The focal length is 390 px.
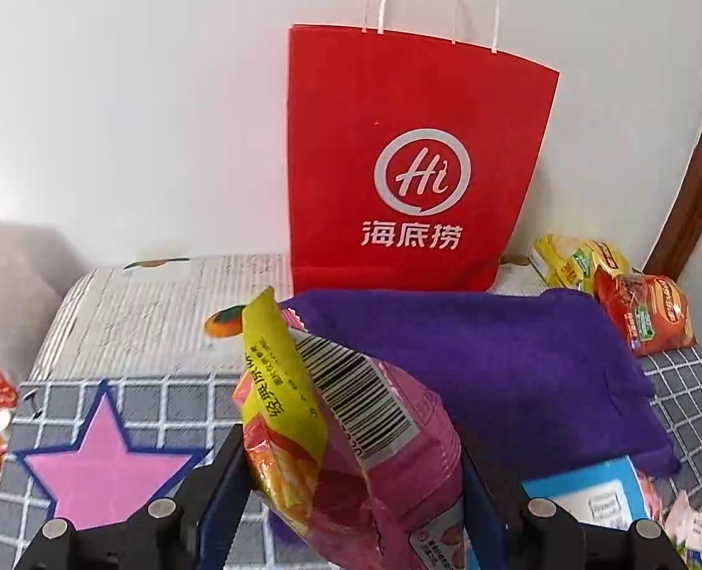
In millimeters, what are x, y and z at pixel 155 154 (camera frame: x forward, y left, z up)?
(377, 216, 152)

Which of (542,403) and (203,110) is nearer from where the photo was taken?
(542,403)

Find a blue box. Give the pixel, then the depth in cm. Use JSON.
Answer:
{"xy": [596, 494], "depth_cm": 19.5}

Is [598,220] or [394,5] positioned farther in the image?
[598,220]

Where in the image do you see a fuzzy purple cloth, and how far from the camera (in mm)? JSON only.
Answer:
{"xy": [515, 375], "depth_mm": 346}

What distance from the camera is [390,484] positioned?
8.0 cm

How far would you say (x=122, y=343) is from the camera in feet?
1.12

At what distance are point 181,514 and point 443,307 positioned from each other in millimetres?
342

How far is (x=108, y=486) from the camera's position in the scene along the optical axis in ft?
0.74

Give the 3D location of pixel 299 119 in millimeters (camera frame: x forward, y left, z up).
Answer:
(278, 39, 129)

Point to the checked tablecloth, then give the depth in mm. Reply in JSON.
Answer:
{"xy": [151, 400], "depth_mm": 291}

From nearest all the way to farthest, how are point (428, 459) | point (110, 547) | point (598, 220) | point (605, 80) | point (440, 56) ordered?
point (110, 547) < point (428, 459) < point (440, 56) < point (605, 80) < point (598, 220)

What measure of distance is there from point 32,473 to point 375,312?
357 millimetres

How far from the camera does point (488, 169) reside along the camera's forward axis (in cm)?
32.2

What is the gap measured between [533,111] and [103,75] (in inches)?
16.60

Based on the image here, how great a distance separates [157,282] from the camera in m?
0.42

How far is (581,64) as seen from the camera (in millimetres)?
373

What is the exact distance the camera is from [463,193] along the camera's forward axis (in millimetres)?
335

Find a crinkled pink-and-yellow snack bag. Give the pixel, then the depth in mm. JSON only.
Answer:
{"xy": [358, 451], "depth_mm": 81}

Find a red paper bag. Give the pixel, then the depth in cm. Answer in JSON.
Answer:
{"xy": [408, 162], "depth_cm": 31.1}

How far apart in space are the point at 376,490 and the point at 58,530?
2.93 inches

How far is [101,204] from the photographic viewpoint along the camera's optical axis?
395 millimetres
